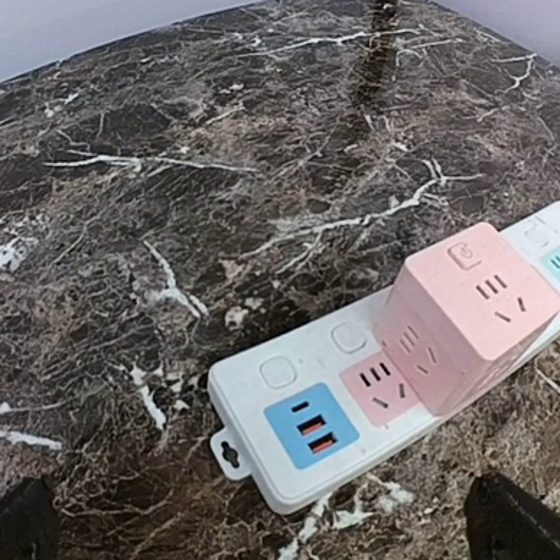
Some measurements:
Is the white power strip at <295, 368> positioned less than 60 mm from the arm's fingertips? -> No.
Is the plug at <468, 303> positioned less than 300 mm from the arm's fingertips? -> Yes.
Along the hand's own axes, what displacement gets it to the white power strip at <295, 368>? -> Right by 16 mm, down by 61 mm, forward by 128 mm.
